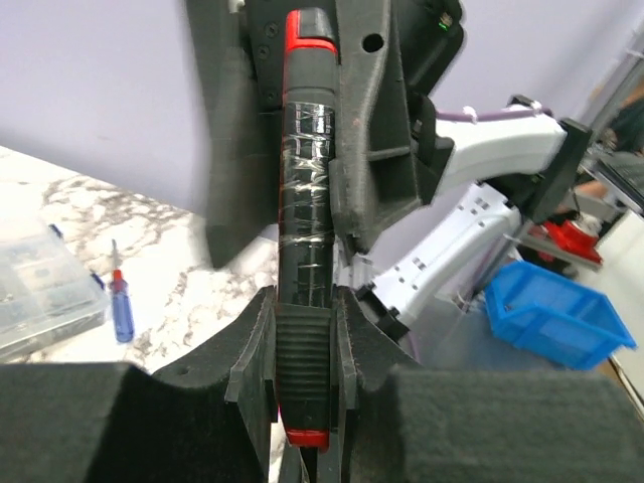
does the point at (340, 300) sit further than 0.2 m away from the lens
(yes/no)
no

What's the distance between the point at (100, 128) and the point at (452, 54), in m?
0.693 m

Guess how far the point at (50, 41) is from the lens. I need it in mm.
654 mm

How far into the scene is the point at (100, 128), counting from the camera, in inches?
28.7 in

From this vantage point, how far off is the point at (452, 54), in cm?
26.1 cm

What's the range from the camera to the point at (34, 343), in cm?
44.1 cm

